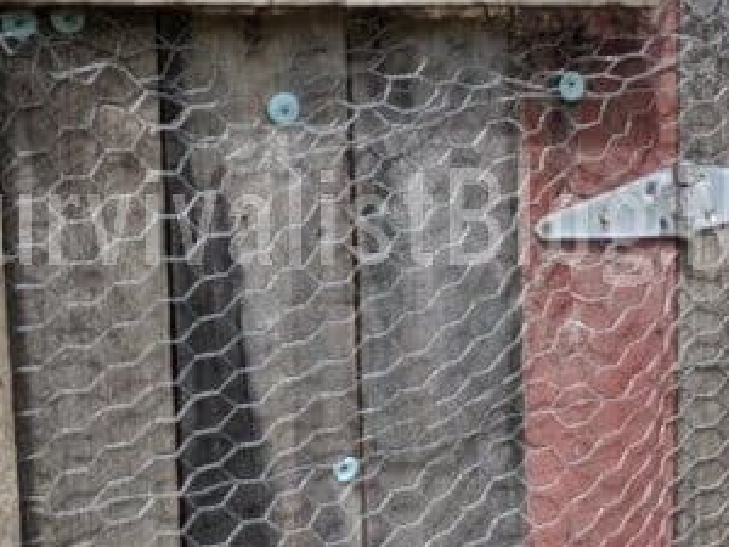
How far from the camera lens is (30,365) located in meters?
1.32

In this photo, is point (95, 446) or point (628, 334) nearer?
point (95, 446)

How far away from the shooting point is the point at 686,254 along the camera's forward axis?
171cm

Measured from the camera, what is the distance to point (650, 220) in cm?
167

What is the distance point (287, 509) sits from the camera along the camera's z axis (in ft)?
4.88

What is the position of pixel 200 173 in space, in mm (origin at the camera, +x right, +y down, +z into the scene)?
(-177, -107, 1392)

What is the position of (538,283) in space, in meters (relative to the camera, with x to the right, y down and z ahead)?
(0.21, 0.01, 1.63)

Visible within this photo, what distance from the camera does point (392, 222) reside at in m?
1.52

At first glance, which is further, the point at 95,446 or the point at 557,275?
the point at 557,275

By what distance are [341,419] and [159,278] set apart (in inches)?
11.3

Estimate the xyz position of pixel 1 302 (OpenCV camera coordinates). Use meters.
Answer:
(-0.36, 0.03, 1.26)

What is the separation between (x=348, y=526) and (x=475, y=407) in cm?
21

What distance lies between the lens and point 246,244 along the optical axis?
142 cm

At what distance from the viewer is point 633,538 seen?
67.9 inches

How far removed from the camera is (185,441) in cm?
141

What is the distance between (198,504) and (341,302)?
276 mm

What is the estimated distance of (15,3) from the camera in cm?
123

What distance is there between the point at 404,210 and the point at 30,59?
1.56 feet

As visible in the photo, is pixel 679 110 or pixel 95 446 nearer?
pixel 95 446

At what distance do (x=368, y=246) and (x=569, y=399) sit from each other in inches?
13.9

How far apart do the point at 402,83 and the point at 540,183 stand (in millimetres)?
232
